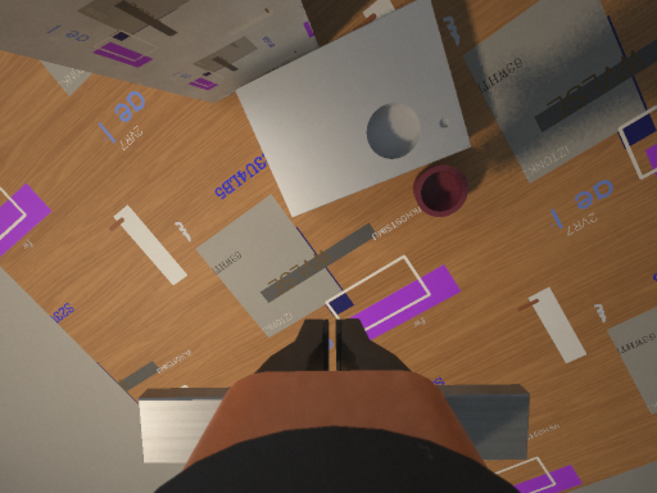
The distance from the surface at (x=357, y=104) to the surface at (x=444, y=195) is 10.4 cm.
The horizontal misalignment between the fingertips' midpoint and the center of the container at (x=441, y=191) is 9.0 cm.
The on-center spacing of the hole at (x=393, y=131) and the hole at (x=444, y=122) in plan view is 3.4 cm.
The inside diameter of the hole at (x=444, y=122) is 0.6 cm.
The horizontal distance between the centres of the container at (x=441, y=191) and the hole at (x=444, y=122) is 4.8 cm.
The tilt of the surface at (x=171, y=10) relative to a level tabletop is 90°.
